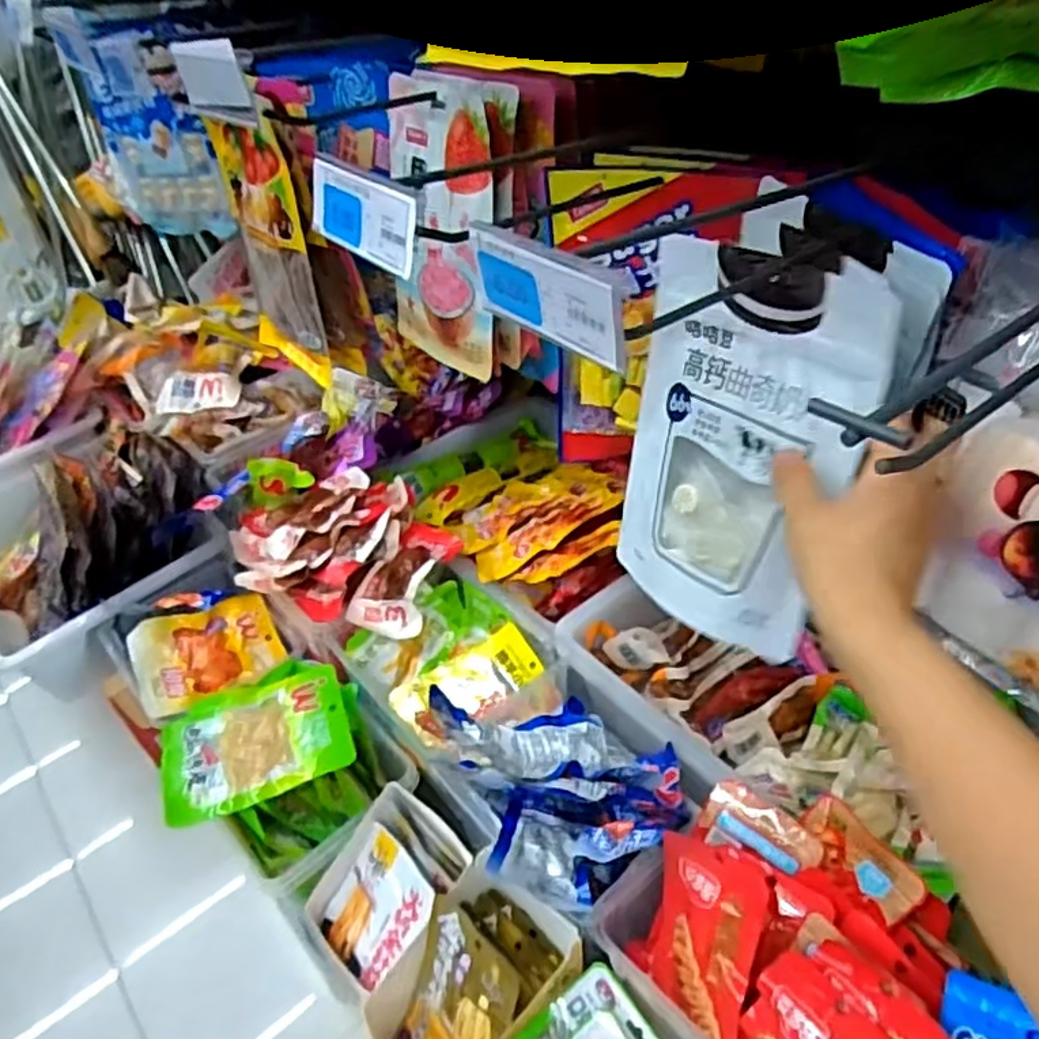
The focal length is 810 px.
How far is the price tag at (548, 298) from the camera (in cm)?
34.7
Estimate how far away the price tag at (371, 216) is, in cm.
43.4
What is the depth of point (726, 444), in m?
0.48
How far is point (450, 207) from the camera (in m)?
0.66
